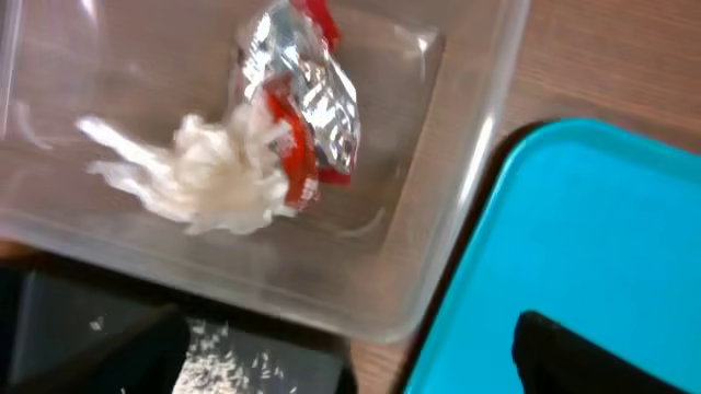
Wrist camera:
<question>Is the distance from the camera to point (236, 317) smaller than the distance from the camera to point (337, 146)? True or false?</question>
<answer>False.</answer>
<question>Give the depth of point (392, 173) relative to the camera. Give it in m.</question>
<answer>Approximately 0.25 m.</answer>
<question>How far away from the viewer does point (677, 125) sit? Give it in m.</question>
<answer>Approximately 0.24 m.</answer>
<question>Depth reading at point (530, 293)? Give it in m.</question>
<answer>Approximately 0.26 m.</answer>
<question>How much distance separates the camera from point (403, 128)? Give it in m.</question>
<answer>Approximately 0.25 m.</answer>
